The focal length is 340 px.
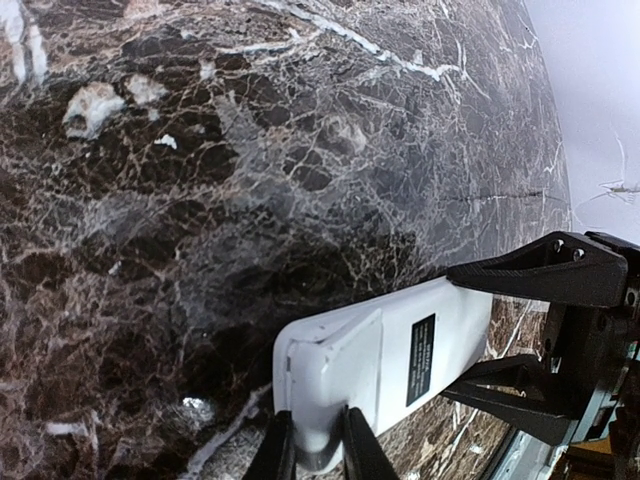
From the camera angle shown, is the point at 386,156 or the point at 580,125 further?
the point at 580,125

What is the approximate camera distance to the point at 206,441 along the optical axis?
8.9 cm

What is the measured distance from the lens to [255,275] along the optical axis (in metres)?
0.101

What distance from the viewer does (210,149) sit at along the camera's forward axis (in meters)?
0.091

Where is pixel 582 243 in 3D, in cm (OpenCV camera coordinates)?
(12.5, 0.1, 12.4)

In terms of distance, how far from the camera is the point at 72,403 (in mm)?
66

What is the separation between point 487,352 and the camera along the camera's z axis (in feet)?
0.713

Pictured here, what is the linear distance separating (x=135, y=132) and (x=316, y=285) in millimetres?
74

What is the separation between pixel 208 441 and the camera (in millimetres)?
90

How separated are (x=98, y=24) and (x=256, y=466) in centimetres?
11.7

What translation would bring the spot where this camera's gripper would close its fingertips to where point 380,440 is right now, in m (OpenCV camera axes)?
(0.030, 0.040, 0.049)

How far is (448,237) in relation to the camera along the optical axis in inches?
6.81

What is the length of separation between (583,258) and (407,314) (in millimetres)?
83

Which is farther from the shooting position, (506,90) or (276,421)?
(506,90)

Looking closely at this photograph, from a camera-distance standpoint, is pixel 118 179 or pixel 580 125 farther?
pixel 580 125

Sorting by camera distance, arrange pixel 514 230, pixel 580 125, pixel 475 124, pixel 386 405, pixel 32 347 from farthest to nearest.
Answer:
pixel 580 125 > pixel 514 230 > pixel 475 124 > pixel 386 405 > pixel 32 347

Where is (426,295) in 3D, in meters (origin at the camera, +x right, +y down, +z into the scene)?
(0.044, 0.021, 0.126)

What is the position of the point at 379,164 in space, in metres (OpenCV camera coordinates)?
(0.028, -0.031, 0.136)

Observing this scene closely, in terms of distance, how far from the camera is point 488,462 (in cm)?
25.3

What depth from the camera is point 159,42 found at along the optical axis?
0.079 metres

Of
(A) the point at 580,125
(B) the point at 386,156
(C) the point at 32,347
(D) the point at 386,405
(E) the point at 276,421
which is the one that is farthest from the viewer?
(A) the point at 580,125

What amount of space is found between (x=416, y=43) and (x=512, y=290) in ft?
0.441

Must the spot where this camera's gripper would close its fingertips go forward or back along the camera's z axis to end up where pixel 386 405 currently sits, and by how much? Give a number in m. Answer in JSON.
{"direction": "forward", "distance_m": 0.020}

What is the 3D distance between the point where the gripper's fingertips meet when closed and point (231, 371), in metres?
0.031

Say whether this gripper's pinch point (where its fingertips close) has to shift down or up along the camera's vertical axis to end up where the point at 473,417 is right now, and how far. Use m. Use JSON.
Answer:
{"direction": "down", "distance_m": 0.077}

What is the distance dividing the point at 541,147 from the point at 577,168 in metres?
0.235

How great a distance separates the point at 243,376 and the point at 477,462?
262 mm
